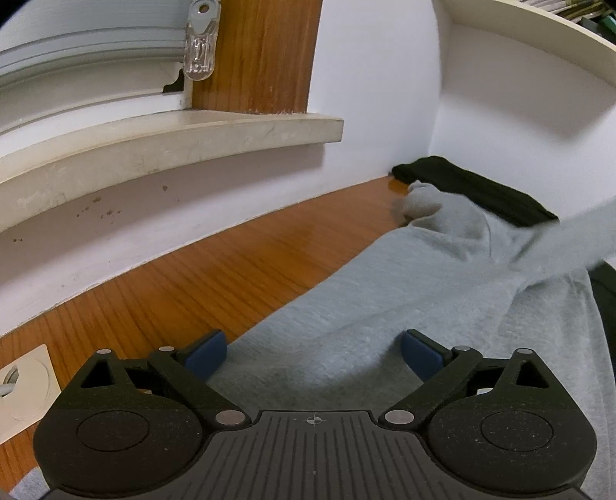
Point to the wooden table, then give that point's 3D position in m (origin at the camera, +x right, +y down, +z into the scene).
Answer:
(231, 277), at (-0.066, 0.012, 0.222)

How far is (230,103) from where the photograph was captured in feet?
0.780

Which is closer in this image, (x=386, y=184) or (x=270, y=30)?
(x=270, y=30)

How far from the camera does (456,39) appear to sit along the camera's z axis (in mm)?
513

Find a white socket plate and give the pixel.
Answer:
(27, 381)

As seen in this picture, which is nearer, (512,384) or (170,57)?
(512,384)

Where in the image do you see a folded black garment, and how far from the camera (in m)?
(474, 189), 0.515 m

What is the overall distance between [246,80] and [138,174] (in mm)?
139

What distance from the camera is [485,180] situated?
580 mm

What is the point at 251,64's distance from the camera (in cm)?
20.8

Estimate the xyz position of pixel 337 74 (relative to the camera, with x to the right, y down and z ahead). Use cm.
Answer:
(2.9, -23.6, 30.5)

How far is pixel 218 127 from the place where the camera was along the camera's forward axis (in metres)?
0.181

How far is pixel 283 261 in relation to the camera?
249 mm

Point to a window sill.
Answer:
(173, 142)

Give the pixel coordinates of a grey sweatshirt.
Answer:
(385, 308)

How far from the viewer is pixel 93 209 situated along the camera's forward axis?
6.40 inches

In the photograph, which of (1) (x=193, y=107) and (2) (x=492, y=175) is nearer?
(1) (x=193, y=107)

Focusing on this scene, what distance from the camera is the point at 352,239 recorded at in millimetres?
298

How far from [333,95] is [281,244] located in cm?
20.7

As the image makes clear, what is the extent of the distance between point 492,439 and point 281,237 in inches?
10.10

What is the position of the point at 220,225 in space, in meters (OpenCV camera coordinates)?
(-0.094, -0.037, 0.275)

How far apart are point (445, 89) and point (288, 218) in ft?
2.070
